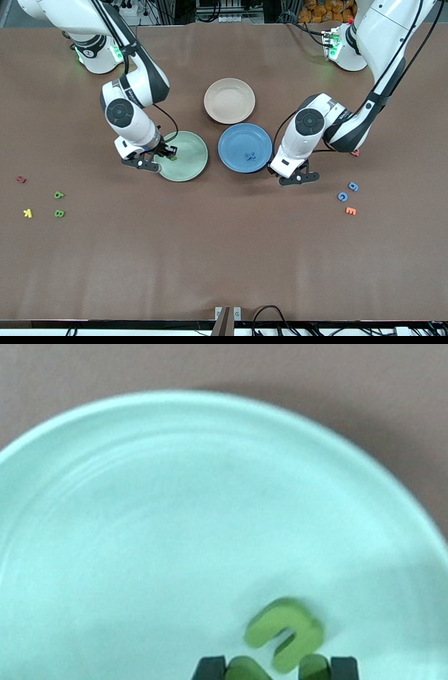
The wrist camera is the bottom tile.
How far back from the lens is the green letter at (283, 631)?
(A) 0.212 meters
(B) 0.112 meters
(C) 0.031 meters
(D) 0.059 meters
(A) 0.212 meters
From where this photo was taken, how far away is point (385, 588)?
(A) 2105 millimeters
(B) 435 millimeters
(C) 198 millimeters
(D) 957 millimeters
(C) 198 millimeters
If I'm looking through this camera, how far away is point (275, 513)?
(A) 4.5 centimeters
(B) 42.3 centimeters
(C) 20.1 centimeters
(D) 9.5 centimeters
(C) 20.1 centimeters
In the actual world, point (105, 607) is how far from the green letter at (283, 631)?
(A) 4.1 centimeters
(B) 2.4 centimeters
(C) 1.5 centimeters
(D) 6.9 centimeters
(D) 6.9 centimeters
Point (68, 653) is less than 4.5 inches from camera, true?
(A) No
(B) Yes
(A) No
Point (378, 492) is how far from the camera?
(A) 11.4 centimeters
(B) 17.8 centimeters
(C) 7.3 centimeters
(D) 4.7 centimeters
(B) 17.8 centimeters
